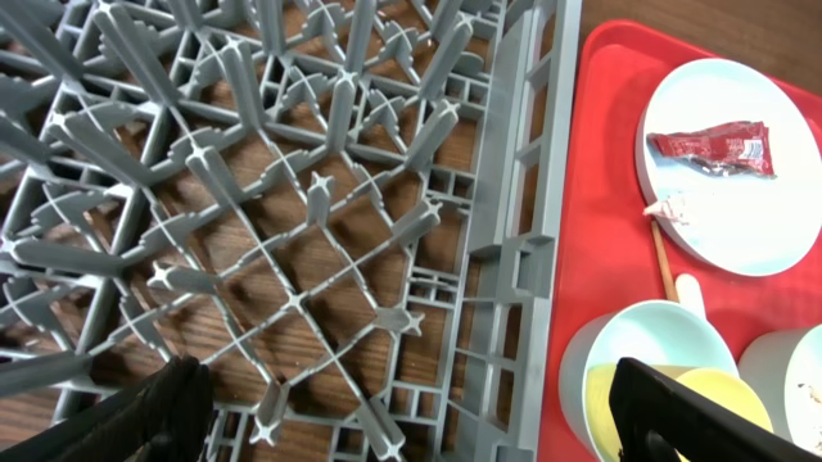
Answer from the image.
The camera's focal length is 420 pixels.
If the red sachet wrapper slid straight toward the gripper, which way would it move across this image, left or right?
left

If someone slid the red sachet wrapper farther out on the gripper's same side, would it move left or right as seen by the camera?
right

